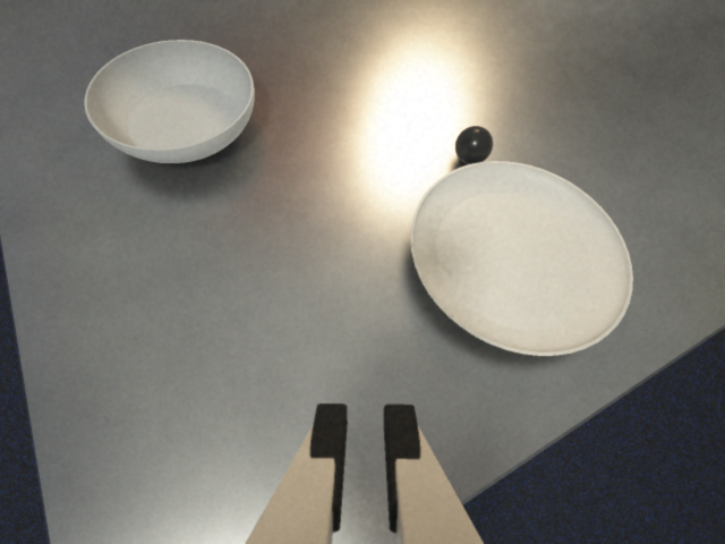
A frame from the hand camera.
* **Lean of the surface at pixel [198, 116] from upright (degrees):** 90
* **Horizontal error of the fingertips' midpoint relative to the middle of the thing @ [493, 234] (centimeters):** 16.2
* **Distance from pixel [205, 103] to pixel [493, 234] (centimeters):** 24.7
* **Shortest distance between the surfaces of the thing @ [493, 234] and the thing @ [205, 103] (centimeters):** 13.7
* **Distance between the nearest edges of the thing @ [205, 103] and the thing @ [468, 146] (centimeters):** 15.4
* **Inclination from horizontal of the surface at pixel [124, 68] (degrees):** 76
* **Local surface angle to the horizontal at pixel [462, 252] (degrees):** 0
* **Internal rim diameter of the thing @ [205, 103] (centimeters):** 11.2
